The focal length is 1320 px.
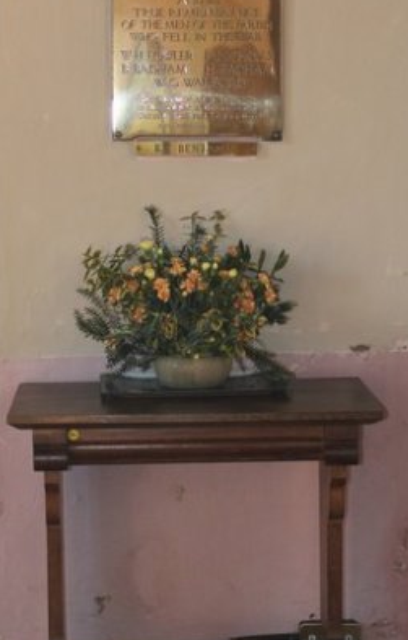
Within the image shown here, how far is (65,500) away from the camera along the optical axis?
329 centimetres

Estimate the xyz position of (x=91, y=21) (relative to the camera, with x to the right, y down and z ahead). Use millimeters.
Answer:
(-269, -714, 3173)

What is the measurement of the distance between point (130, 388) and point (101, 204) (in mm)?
487

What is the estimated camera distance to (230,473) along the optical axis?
3310 millimetres

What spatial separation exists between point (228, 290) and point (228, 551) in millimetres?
735

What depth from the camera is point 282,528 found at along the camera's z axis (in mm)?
3336

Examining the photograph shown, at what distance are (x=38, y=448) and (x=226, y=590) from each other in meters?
0.77

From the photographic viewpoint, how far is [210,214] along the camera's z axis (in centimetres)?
324

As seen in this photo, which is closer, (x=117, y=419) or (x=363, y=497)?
(x=117, y=419)

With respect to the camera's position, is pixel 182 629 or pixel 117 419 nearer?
pixel 117 419

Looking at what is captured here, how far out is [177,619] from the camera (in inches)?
131

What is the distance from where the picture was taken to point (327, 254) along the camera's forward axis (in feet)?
10.7

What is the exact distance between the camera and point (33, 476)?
10.7ft

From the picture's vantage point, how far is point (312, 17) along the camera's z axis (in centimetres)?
321

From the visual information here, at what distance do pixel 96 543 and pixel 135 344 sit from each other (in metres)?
0.57

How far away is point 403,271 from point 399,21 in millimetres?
611

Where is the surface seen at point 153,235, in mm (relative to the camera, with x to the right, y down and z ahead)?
(-122, -205, 3199)

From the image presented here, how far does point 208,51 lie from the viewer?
320 centimetres

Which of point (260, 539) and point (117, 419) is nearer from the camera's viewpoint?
point (117, 419)

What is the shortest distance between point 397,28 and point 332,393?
922 mm

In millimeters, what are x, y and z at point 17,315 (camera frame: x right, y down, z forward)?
(-457, -12, 3224)
